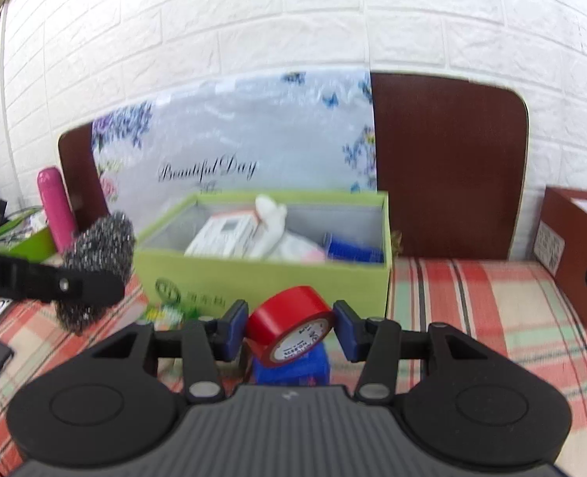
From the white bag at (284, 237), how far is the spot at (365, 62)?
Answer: about 23.9 cm
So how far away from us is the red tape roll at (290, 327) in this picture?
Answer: about 11.3 cm
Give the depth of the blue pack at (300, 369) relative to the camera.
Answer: about 18.2 cm
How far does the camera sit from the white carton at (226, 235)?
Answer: about 32.3 cm
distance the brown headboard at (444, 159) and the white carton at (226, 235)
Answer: about 27.5 cm
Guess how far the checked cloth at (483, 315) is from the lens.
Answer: about 25.1 cm
